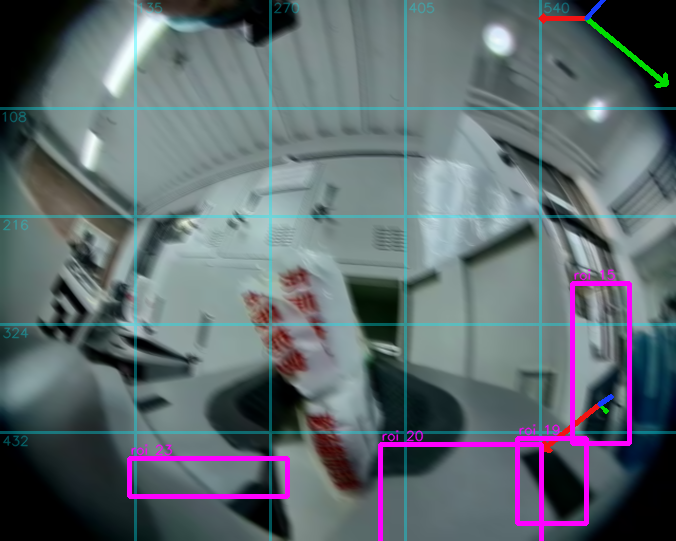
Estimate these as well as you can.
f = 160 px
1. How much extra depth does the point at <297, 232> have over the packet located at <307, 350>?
approx. 333 mm
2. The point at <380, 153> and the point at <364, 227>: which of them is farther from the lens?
the point at <380, 153>
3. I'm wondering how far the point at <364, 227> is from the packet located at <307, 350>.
approx. 352 mm
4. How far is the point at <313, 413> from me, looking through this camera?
approx. 71 mm
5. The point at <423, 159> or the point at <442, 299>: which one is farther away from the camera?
the point at <423, 159>
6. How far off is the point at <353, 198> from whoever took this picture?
approx. 425 mm
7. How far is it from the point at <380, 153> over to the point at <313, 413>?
approx. 1607 mm
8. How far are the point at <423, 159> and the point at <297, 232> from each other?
approx. 601 mm
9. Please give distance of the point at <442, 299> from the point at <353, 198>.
approx. 348 mm
